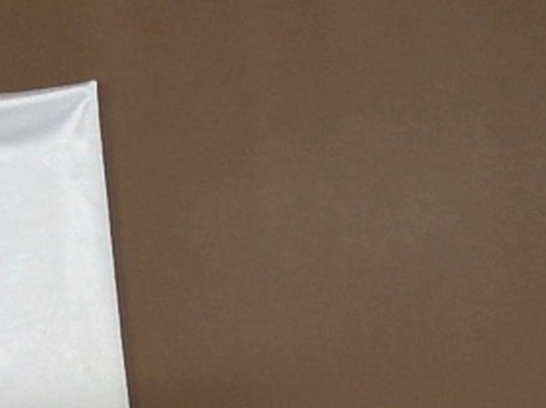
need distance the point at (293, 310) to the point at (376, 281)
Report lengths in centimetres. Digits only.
7.3

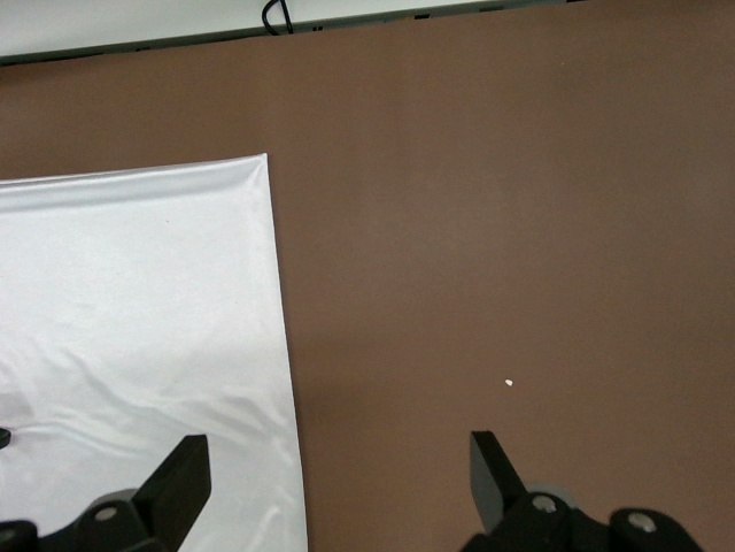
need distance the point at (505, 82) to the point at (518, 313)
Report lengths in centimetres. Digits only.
32.6

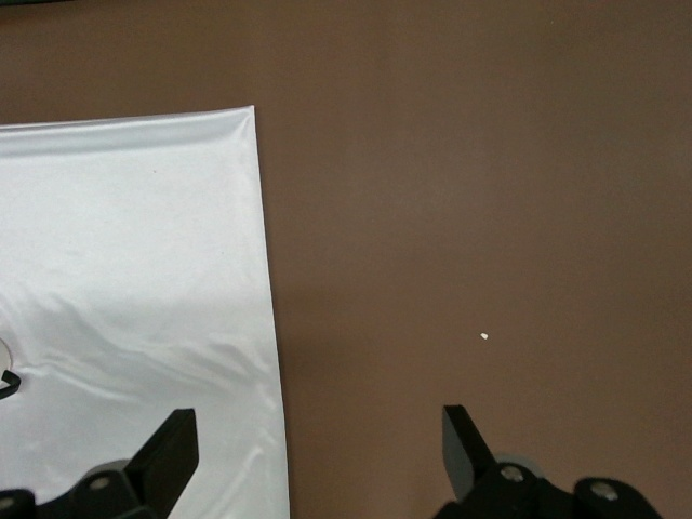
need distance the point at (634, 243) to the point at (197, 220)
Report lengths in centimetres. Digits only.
63.3

